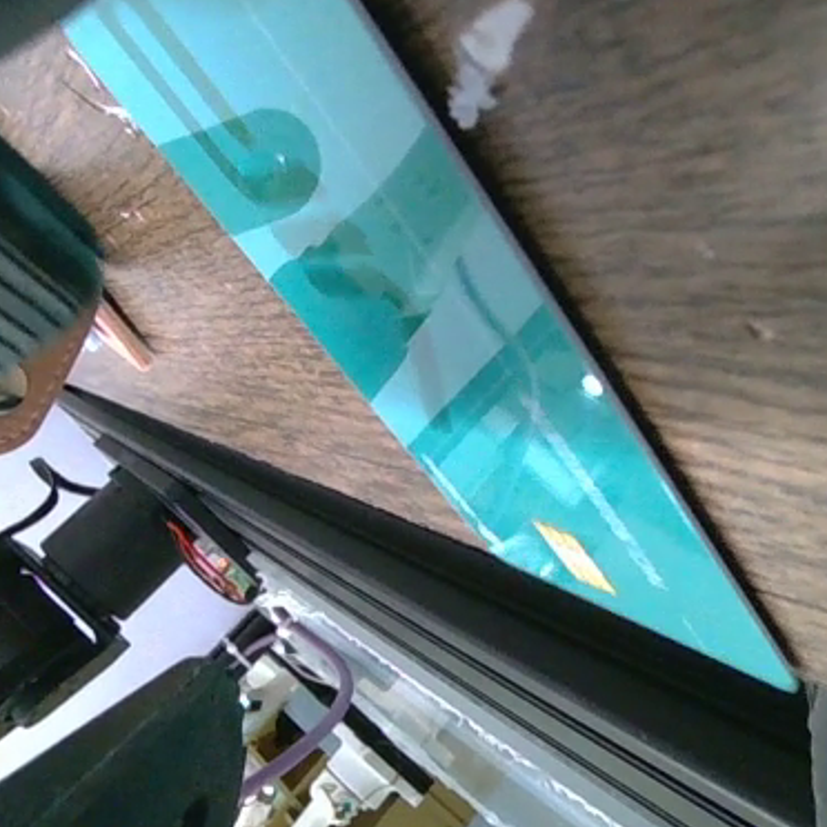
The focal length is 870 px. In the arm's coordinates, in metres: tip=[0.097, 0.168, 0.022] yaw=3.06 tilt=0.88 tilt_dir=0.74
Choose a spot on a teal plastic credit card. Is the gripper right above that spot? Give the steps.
Teal plastic credit card: at (223, 30)
Where the gripper would land: (611, 594)
Offset right in the image ≈ -0.042 m
Offset up in the image ≈ 0.058 m
Image right, in the arm's axes = (cos(yaw), sin(yaw)) = (cos(3.06), sin(3.06)) = (-0.997, 0.082)
Image up, in the arm's axes = (-sin(yaw), cos(yaw)) = (-0.082, -0.997)
Move = offset right * image right + offset up * image up = -0.042 * (-0.997, 0.082) + 0.058 * (-0.082, -0.997) = (0.037, -0.061) m
Target = tip + move = (0.097, 0.168) + (0.037, -0.061) = (0.134, 0.107) m
Length of the move = sqrt(0.037^2 + (-0.061)^2) = 0.071 m
Lined up (within 0.02 m)? 0.071 >= 0.02, so no
